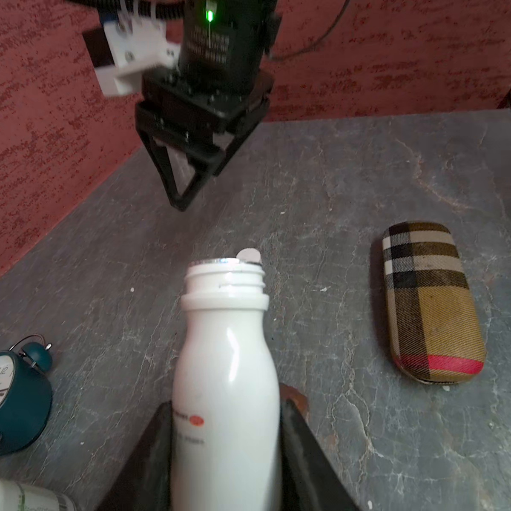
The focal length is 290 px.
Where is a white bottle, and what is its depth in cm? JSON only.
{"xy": [227, 476], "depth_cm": 7.3}
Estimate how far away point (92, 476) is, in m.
0.249
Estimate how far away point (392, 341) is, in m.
0.236
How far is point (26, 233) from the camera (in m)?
0.550
